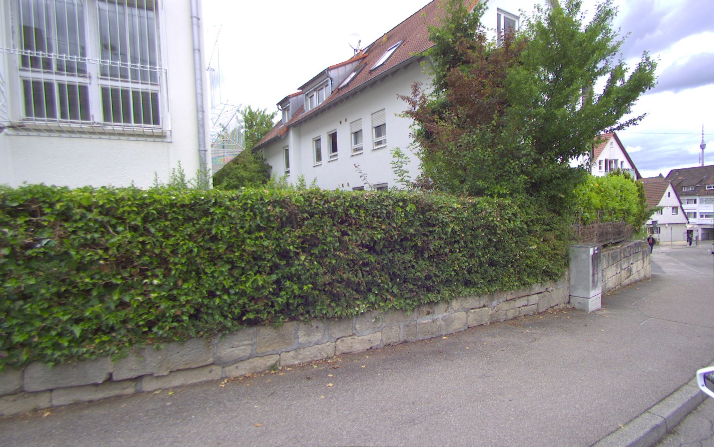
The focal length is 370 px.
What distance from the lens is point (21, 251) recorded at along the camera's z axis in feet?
8.66

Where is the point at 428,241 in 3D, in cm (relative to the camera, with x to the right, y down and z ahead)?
(83, 18, 438)

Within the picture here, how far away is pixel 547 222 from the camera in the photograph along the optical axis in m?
6.00

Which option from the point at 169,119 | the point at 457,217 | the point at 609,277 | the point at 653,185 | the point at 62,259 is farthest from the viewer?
the point at 653,185

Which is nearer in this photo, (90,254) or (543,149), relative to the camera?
(90,254)

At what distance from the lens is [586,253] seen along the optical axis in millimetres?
6184

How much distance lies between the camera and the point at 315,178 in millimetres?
19104

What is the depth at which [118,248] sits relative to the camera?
2682 millimetres

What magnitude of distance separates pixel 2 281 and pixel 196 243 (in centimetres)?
119

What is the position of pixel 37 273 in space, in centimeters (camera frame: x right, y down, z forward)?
(-219, 31, 249)

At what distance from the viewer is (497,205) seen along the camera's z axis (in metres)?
5.16

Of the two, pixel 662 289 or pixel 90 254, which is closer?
pixel 90 254

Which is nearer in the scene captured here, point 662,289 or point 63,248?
point 63,248

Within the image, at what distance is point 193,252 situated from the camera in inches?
118

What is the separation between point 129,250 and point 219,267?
2.16 ft

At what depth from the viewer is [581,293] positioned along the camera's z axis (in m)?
6.25

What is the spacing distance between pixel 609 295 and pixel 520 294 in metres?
3.82

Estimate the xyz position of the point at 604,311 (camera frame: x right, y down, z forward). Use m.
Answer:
(4.13, 1.39, 6.17)

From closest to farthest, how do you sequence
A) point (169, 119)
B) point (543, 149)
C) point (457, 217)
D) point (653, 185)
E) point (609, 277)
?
point (457, 217) → point (169, 119) → point (543, 149) → point (609, 277) → point (653, 185)

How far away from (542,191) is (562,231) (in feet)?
2.77

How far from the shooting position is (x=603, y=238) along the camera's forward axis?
1009cm

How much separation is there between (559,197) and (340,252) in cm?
439

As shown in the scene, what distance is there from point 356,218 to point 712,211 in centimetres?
9901
